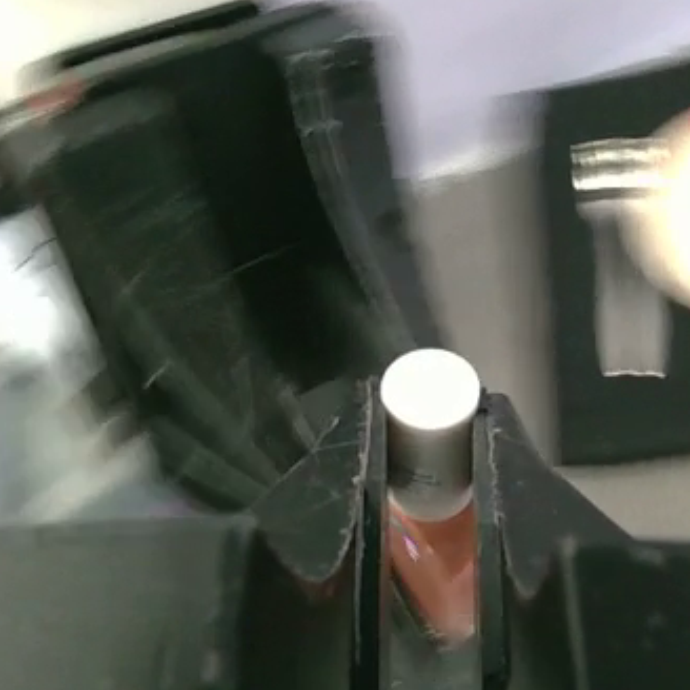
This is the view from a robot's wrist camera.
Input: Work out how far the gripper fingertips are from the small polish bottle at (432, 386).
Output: About 2 cm from the small polish bottle at (432, 386).
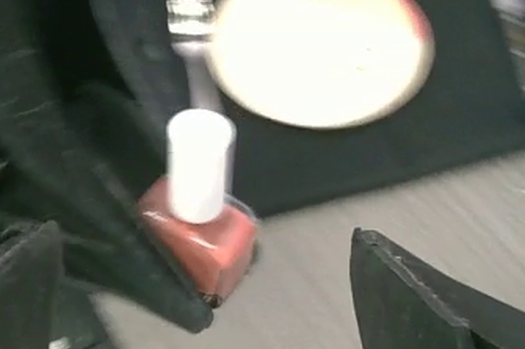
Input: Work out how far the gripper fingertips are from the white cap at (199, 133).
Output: About 3 cm from the white cap at (199, 133).
